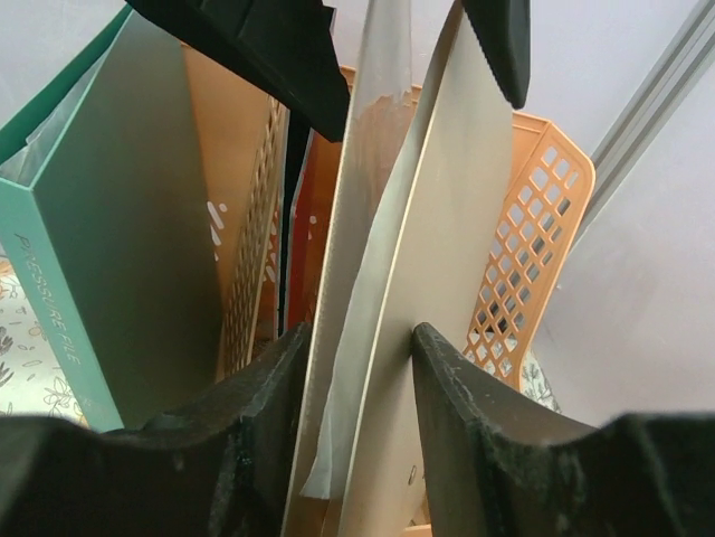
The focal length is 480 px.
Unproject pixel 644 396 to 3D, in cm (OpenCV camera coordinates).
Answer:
(27.0, 12.0, 44.6)

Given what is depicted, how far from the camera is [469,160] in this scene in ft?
0.548

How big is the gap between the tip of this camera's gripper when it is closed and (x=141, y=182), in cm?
12.9

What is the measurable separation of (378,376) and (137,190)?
141 mm

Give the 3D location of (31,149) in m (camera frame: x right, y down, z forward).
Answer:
(-0.086, -0.032, 0.129)

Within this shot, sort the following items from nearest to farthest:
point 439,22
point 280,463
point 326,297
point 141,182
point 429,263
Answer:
1. point 280,463
2. point 326,297
3. point 429,263
4. point 141,182
5. point 439,22

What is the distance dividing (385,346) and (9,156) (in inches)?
4.46

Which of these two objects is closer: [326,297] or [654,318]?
[326,297]

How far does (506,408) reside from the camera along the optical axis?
80 mm

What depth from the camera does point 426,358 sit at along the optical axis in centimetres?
11.4

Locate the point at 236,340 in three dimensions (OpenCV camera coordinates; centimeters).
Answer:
(-9.9, 5.9, 39.5)

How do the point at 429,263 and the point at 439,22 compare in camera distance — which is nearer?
the point at 429,263

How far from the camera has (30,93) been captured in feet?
1.374

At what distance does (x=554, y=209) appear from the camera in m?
0.406

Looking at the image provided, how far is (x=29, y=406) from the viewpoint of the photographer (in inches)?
14.77

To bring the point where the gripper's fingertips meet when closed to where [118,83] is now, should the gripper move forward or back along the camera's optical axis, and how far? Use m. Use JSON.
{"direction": "forward", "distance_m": 0.038}

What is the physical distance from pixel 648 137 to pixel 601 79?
2.98 inches

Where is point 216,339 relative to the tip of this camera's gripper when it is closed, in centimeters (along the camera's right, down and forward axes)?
(-12.8, 4.4, 28.6)

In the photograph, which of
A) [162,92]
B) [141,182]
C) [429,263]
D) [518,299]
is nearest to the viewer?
[429,263]

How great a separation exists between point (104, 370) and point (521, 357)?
0.354 metres

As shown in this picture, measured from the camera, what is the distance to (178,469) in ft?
0.156

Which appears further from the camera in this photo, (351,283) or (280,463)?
(351,283)

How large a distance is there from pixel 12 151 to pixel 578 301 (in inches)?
21.56

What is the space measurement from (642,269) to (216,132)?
16.33 inches

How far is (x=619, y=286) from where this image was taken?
0.495 m

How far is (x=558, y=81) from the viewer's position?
462 millimetres

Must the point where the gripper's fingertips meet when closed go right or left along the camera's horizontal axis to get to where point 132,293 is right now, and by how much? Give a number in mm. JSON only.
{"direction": "left", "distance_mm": 92}
